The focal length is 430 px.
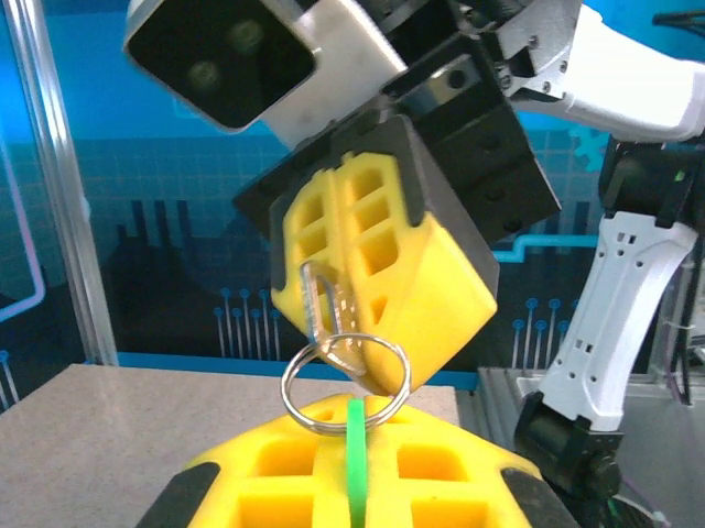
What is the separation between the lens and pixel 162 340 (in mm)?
844

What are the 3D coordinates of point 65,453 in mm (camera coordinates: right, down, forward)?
(-389, 259, 575)

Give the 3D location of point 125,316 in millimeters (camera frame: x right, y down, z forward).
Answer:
(-448, 104, 840)

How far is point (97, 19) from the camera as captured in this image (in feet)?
2.188

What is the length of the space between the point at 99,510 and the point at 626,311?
59.3 centimetres

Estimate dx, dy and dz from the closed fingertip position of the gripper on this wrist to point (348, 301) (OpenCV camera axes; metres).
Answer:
(-0.002, -0.025, 0.007)

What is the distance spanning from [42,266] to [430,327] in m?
0.838

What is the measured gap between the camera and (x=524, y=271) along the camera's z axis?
691 mm

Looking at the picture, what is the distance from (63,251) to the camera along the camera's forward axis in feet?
2.522

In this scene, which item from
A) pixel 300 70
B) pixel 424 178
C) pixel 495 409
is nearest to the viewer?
pixel 424 178

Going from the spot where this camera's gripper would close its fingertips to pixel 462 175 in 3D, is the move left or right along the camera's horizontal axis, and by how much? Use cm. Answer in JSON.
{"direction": "right", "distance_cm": 3.7}

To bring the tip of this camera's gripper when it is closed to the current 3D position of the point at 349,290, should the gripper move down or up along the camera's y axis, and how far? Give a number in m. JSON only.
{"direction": "up", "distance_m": 0.028}

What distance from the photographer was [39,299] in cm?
72.5

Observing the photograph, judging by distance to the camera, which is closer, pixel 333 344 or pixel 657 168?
pixel 333 344

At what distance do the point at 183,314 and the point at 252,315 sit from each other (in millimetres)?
141

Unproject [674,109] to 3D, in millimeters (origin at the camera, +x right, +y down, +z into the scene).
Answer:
(240, -115, 316)

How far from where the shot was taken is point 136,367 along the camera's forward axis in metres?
0.853

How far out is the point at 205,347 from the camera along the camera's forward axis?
0.832 meters

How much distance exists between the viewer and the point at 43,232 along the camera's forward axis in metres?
0.730

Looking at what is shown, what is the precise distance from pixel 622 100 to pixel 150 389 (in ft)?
2.458

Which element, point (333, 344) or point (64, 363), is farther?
point (64, 363)

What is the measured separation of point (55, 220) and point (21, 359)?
0.240 m

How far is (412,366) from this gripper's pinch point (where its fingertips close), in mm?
17

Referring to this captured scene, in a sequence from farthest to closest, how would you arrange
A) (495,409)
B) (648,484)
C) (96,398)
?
(96,398), (495,409), (648,484)

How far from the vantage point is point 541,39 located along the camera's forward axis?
0.694ft

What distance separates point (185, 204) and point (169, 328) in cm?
25.5

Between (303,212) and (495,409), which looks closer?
(303,212)
